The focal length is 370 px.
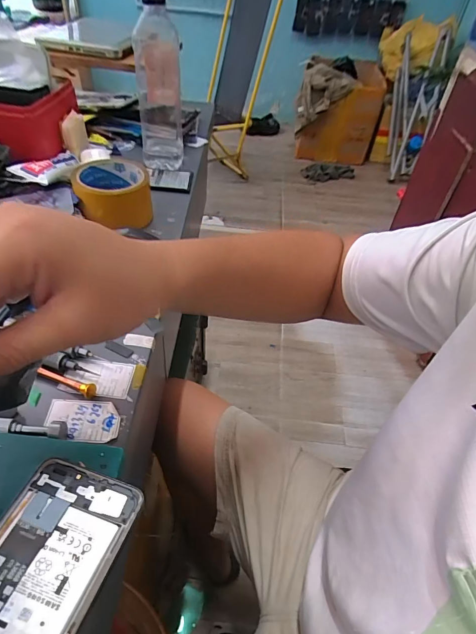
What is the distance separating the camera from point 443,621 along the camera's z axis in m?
0.221

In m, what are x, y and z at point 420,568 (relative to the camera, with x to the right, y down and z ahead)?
(0.146, 0.201, 0.258)

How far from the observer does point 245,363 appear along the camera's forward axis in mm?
1304

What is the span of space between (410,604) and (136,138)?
75.2cm

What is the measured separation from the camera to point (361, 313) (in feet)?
1.247

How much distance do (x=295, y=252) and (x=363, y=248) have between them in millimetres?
67

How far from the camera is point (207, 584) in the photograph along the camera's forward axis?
0.746 m

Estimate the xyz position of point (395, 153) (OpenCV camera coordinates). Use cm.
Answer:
(90.3, -87.1, 248.6)

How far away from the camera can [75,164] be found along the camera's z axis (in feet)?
1.777

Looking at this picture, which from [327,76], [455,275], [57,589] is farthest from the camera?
[327,76]

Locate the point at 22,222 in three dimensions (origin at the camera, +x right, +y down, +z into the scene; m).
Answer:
(-0.106, -0.042, 0.191)

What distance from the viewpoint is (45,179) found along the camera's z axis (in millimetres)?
478

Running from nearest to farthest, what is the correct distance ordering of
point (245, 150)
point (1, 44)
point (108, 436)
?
point (108, 436), point (1, 44), point (245, 150)

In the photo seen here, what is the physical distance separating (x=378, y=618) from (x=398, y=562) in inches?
1.87

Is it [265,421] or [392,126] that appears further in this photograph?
[392,126]

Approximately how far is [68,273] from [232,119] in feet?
8.075

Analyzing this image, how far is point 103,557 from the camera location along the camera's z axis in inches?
7.30

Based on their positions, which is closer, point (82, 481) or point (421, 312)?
point (82, 481)

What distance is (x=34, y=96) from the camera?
58.0 cm

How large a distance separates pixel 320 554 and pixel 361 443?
2.627ft

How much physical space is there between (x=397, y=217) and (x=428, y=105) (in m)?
0.870

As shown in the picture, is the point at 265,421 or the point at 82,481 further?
the point at 265,421

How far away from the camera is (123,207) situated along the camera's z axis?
0.510 metres
